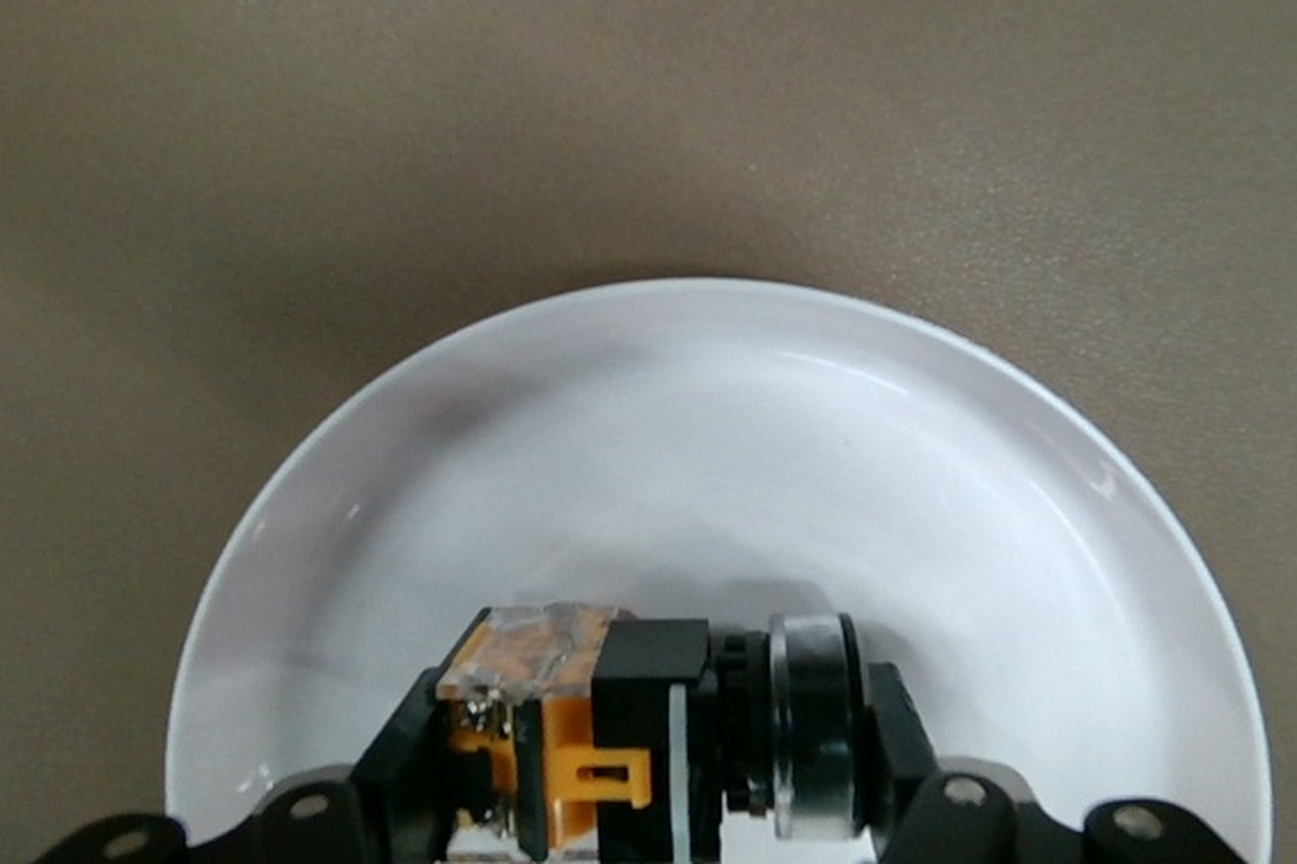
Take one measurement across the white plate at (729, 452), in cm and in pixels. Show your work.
Physical size: about 15.9 cm
Edge pixels: (226, 552), (1211, 580)
Size in pixels = sqrt((1211 - 226)^2 + (580 - 552)^2) = 985 px
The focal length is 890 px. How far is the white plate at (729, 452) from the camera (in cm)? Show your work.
Depth = focal length * physical size / size in pixels = 890 * 15.9 / 985 = 14.4 cm
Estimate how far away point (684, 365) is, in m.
0.150
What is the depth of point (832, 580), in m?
0.155
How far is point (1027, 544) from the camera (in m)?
0.151
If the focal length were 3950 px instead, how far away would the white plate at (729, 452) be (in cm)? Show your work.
Depth = focal length * physical size / size in pixels = 3950 * 15.9 / 985 = 63.8 cm
